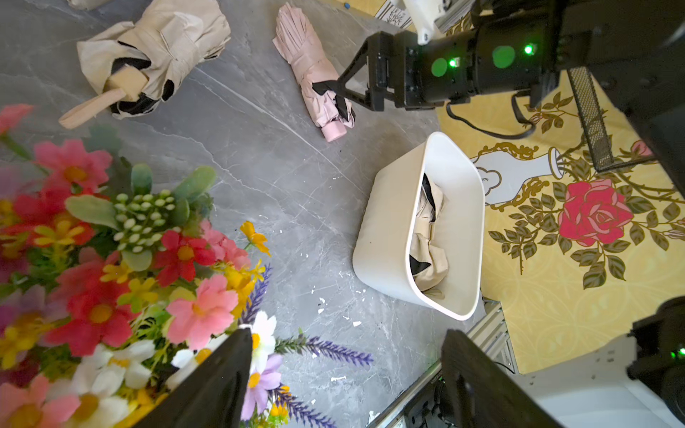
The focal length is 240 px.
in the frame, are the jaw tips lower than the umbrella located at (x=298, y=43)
Yes.
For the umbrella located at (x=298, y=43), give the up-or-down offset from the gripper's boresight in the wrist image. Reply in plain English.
The gripper's vertical error to the umbrella located at (x=298, y=43), expressed in its own frame, is 13.2 cm up.
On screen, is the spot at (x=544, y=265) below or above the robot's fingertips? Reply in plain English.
The spot at (x=544, y=265) appears above the robot's fingertips in the photo.
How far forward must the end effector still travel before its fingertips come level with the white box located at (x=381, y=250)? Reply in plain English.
In the gripper's forward direction, the gap from the tips to the white box located at (x=381, y=250) measures 20.8 cm.
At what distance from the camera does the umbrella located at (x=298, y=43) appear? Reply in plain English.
The distance from the camera to the umbrella located at (x=298, y=43) comes out to 36.3 cm.
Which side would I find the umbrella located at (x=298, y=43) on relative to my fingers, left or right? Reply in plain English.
Aligning the TCP with the umbrella located at (x=298, y=43) requires a shift to the left.
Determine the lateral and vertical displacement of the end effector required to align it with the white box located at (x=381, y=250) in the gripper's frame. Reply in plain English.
The in-plane displacement from the gripper axis to the white box located at (x=381, y=250) amounts to 5.2 cm right and 11.2 cm down.
